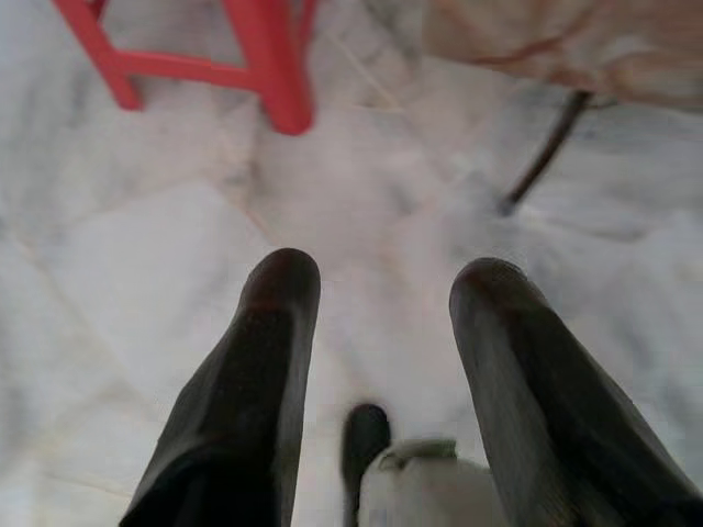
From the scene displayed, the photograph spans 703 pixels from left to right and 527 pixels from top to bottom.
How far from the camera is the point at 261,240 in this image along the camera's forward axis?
27.34 inches

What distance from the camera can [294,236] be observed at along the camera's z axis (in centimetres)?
69.7

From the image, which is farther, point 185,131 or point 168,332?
point 185,131

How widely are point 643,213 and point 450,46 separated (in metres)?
0.555

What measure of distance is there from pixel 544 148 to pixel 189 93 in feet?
1.936

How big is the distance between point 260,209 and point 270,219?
0.076 feet

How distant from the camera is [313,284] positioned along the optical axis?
0.100 meters

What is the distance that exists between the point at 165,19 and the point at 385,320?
0.687m

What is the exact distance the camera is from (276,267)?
94 mm

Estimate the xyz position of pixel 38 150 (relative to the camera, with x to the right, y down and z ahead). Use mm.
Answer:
(-553, -192, 771)

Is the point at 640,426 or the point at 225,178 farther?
the point at 225,178

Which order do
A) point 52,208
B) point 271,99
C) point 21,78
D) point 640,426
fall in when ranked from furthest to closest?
point 21,78
point 52,208
point 271,99
point 640,426

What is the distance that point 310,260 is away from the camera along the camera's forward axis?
10.5 centimetres

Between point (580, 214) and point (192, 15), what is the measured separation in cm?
78.6

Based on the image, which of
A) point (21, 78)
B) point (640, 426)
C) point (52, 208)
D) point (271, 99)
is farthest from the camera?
point (21, 78)

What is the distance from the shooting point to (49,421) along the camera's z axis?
642mm

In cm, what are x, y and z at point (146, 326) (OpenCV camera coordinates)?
(-31.6, 9.9, 66.8)

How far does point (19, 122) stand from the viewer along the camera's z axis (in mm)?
790

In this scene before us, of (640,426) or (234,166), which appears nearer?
(640,426)

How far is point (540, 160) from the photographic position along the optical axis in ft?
2.118

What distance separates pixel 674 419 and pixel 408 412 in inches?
14.97

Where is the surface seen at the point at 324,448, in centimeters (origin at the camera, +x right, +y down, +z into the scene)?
(-4.6, 27.0, 63.9)

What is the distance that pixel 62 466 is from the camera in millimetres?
631
